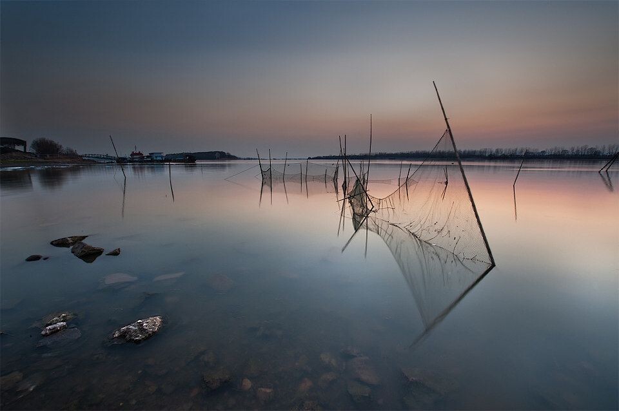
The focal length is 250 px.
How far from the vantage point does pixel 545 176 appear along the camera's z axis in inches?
1006

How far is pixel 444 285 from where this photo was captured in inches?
163

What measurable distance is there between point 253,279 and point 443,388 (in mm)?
3146

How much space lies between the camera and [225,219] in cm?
884

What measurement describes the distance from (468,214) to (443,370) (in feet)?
25.6

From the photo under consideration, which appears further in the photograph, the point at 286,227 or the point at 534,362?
the point at 286,227

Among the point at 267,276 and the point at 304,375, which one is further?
the point at 267,276

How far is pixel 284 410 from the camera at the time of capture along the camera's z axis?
218 centimetres

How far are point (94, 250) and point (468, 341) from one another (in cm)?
688

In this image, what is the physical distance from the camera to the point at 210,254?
5.59m

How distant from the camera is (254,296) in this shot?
13.1 feet

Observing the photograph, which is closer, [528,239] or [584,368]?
[584,368]

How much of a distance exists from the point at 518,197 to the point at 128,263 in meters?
16.7

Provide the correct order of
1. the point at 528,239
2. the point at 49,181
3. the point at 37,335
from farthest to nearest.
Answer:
the point at 49,181 → the point at 528,239 → the point at 37,335

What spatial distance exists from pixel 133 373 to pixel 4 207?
40.3 feet

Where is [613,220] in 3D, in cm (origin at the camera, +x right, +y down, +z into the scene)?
(1008, 50, 845)

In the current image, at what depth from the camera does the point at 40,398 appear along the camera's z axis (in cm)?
220

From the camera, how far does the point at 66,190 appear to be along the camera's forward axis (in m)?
15.0

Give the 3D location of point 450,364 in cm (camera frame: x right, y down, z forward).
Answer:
(150, 169, 271)

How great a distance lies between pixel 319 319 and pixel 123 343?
7.58ft

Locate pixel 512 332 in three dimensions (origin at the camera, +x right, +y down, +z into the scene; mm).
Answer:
(2567, 1612, 3227)

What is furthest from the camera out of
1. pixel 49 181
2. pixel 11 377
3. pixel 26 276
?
pixel 49 181

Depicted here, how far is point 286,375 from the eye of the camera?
8.32 feet
